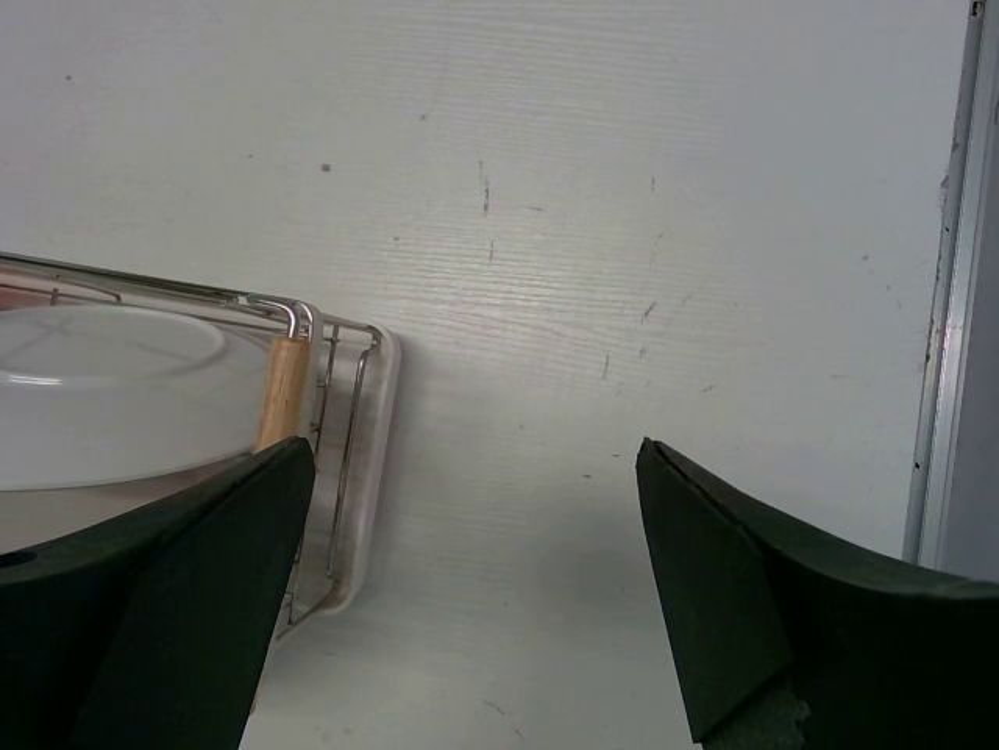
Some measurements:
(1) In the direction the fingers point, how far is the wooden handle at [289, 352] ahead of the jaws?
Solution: 2.7 in.
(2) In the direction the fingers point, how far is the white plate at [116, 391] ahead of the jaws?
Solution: 2.6 in.
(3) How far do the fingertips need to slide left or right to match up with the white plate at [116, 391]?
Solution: Left 5.8 in.
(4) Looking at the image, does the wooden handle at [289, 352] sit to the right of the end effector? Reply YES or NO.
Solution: NO.
